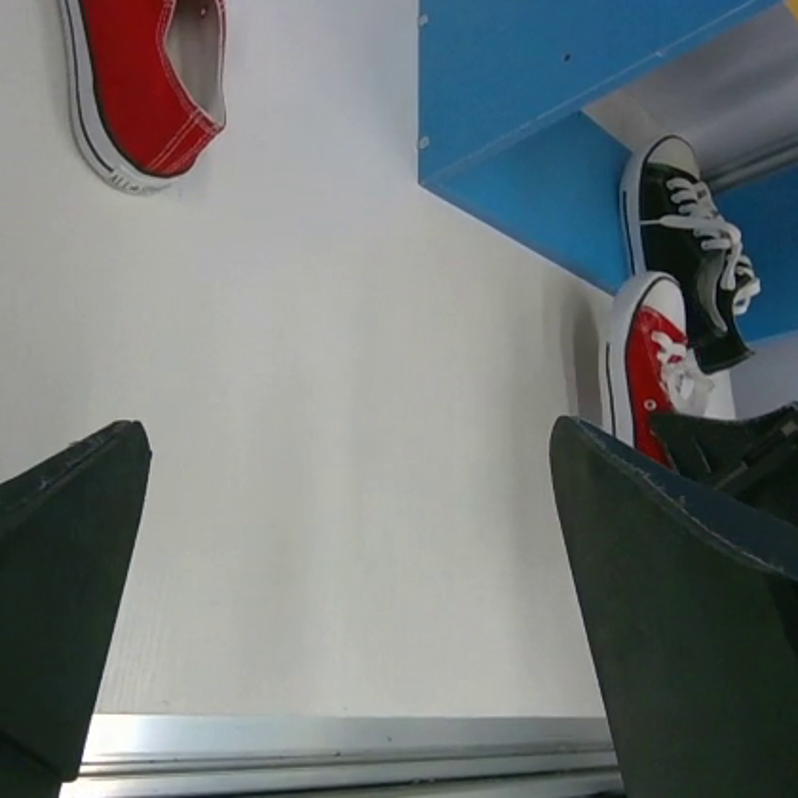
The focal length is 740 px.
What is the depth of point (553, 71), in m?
0.501
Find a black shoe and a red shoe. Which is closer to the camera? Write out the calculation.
Black shoe: pixel (677, 228), depth ≈ 73.1 cm
Red shoe: pixel (650, 375), depth ≈ 59.3 cm
Compare the depths: 59.3 < 73.1
Answer: red shoe
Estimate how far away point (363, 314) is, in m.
0.503
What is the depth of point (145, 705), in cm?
34.0
